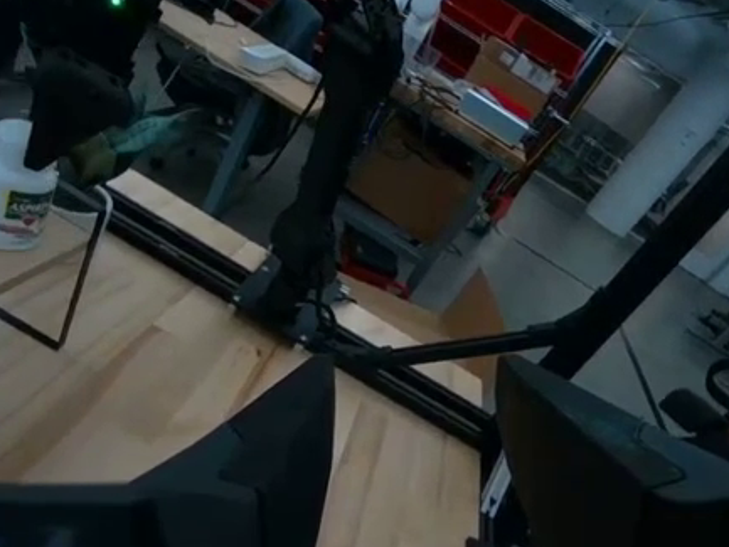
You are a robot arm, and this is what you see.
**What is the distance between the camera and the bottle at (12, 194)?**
around 41.7 cm

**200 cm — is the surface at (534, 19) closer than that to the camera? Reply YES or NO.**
NO

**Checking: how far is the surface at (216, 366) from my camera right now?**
around 67.1 cm

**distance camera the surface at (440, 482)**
around 70.3 cm

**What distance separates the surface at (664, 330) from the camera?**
around 500.7 cm

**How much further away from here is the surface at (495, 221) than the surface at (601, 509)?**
around 497.8 cm

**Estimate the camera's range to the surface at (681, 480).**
around 5.9 cm

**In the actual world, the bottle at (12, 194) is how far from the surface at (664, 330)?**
around 555.0 cm

